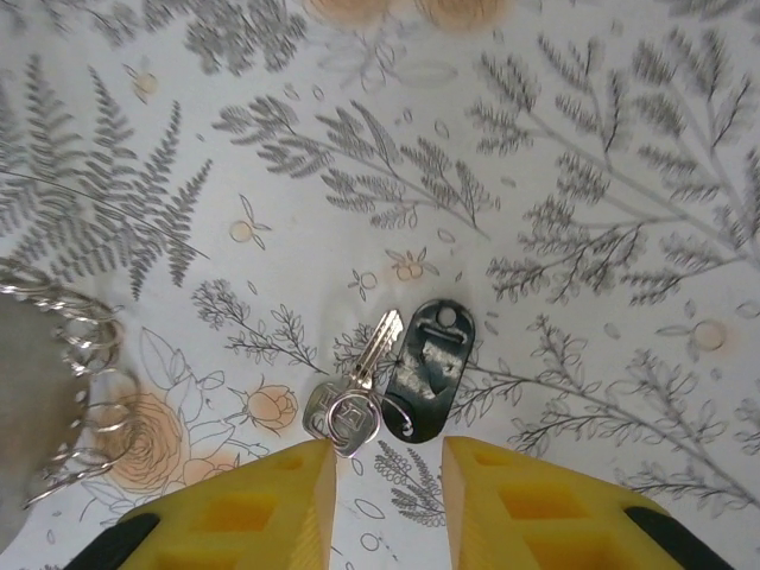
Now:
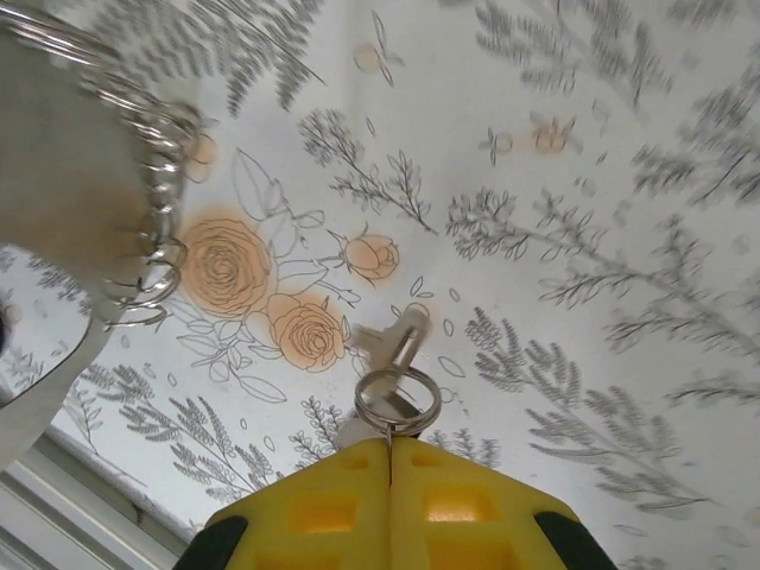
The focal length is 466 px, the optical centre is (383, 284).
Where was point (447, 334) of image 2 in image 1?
[357, 473]
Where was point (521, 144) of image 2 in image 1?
[385, 278]
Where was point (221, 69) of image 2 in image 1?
[123, 262]
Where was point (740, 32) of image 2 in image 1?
[541, 153]
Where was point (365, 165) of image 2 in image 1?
[253, 322]
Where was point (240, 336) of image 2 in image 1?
hidden
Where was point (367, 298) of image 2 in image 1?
[275, 449]
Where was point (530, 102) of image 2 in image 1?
[383, 241]
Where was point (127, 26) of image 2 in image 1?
[46, 242]
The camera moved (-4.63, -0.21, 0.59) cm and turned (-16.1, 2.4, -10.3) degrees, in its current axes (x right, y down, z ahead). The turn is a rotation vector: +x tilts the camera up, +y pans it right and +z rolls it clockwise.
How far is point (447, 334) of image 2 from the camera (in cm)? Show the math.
Match in image 1: (357, 473)
Lens distortion: small
Without the rotation = (357, 473) rotated by (16.1, -2.4, 10.3) degrees = (320, 325)
Disparity in x = 320 - 447 = -127 px
Pixels from centre = 320 - 383 = -63 px
Depth = (focal length × move right - pixels from centre × move ahead) / disparity = (466 × (-4.63) - (-63) × 0.59) / (-127) = (-2157.58 - (-37.17)) / (-127) = -2120.41 / (-127) = 16.7 cm
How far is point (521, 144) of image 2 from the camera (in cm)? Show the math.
Match in image 1: (385, 278)
Lens distortion: small
Without the rotation = (385, 278) rotated by (16.1, -2.4, 10.3) degrees = (378, 142)
Disparity in x = 378 - 521 = -143 px
Pixels from centre = 378 - 383 = -5 px
Depth = (focal length × move right - pixels from centre × move ahead) / disparity = (466 × (-4.63) - (-5) × 0.59) / (-143) = (-2157.58 - (-2.95)) / (-143) = -2154.63 / (-143) = 15.1 cm
